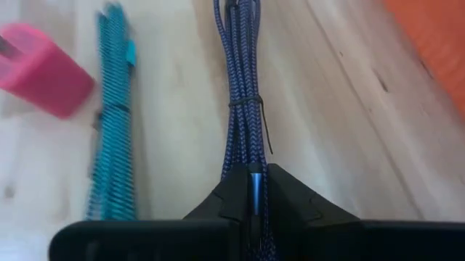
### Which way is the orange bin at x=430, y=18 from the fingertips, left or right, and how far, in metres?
right by 0.089 metres

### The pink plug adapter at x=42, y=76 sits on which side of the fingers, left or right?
left

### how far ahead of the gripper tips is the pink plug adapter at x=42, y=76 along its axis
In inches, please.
0.9 inches

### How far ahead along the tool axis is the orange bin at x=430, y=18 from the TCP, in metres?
0.035 metres

